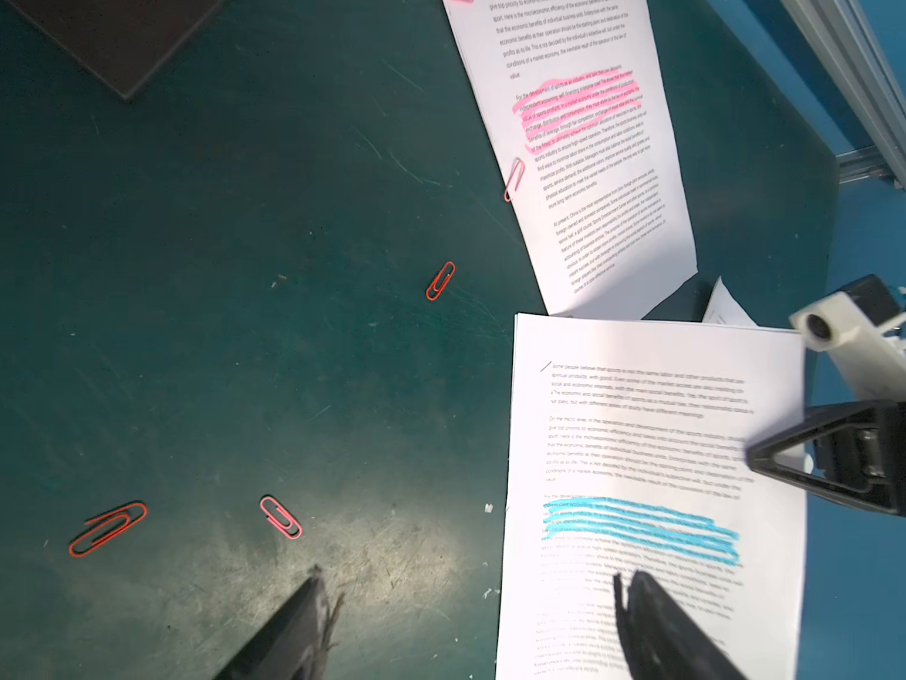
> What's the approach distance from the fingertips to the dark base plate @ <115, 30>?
5.3 inches
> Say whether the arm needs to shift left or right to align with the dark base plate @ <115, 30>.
Left
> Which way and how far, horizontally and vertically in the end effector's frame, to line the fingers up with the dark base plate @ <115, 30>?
Left 5.7 inches, then up 5.0 inches
